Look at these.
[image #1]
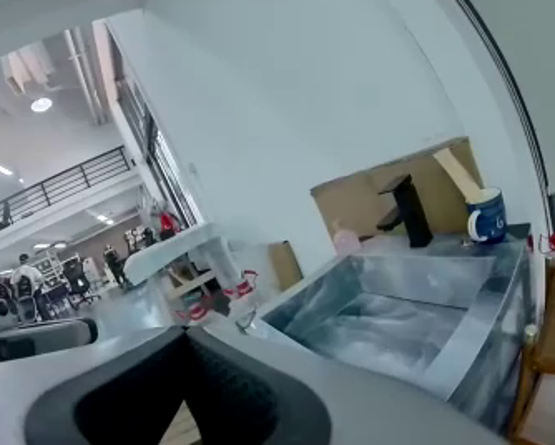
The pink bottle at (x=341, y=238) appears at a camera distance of 80 centimetres.
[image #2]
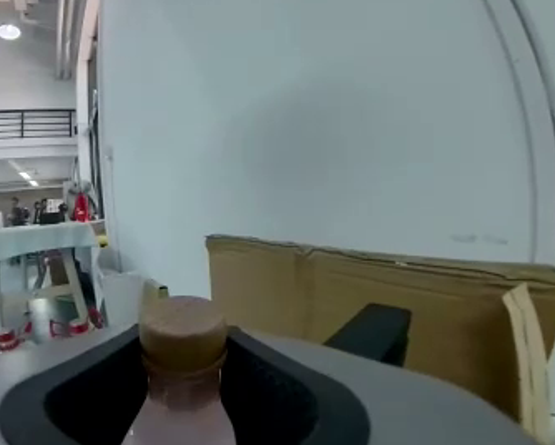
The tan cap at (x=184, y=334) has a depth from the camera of 8 centimetres.
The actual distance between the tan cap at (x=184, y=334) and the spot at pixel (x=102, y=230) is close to 268 centimetres.
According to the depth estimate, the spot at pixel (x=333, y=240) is 39 centimetres from the camera.
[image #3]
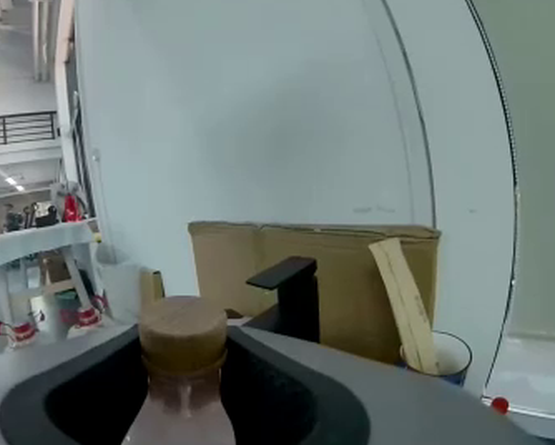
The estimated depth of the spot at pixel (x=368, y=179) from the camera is 38 centimetres.
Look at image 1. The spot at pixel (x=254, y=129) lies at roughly 121 centimetres from the camera.
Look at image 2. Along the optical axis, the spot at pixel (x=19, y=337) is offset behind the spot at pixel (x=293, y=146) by 8 centimetres.
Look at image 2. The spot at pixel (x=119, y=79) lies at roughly 129 centimetres from the camera.
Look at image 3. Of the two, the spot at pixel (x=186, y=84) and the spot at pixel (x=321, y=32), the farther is the spot at pixel (x=186, y=84).
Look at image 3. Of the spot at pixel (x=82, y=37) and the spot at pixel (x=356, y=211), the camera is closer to the spot at pixel (x=356, y=211).
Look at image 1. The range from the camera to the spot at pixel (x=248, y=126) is 124 centimetres.
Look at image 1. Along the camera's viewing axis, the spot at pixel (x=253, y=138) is 126 centimetres out.
